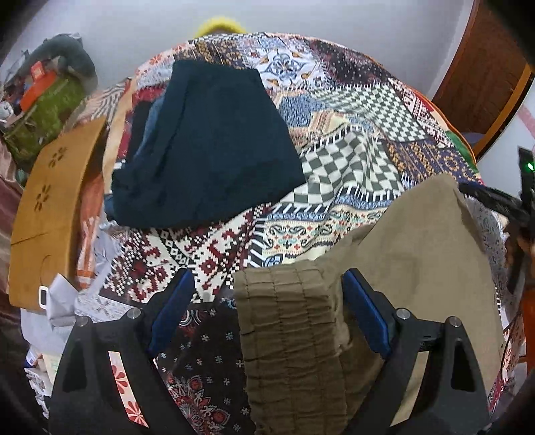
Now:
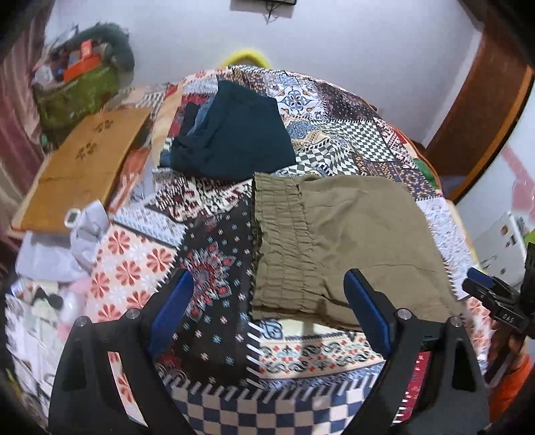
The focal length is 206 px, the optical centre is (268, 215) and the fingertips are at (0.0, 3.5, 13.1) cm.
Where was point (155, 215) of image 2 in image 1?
[115, 305]
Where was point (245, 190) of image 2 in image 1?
[227, 247]
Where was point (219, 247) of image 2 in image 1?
[204, 385]
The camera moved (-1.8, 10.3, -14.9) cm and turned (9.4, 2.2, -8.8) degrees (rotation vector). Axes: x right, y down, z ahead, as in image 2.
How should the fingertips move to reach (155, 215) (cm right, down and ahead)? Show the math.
Same point in image 1: (115, 305)
Lens distortion: too large to triangulate
Estimated depth ≈ 30.0 cm
Right of the camera ≈ -18.4 cm
Down from the camera ≈ 0.0 cm
Offset = (right, down, depth) − fingertips = (-18.4, 0.0, 30.0) − (0.0, 3.5, 13.1) = (-18.4, -3.5, 16.9) cm
Would closing now pinch that exact spot? no
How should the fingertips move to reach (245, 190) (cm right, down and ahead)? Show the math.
Same point in image 1: (227, 247)
Lens distortion: small
Without the rotation = (227, 247) rotated by (-9.4, -2.2, 8.8) degrees = (210, 275)
Disparity in y = 275 − 190 = 85 px
Pixels from centre = 275 − 215 = 60 px
Depth = (focal length × move down − pixels from centre × move ahead) ÷ disparity = (206 × 10.3 − 60 × (-14.9)) ÷ 85 = (2121.8 − (-894)) ÷ 85 = 3015.8 ÷ 85 = 35.5 cm
Right of the camera = (x − centre x) × depth ÷ focal length = (245 − 268) × 35.5 ÷ 206 = -4.0 cm
Down from the camera = (y − centre y) × depth ÷ focal length = (190 − 215) × 35.5 ÷ 206 = -4.3 cm
Offset = (right, down, depth) − fingertips = (-4.0, -4.3, 35.5) − (0.0, 3.5, 13.1) = (-4.0, -7.8, 22.4) cm
Would closing now pinch that exact spot? no
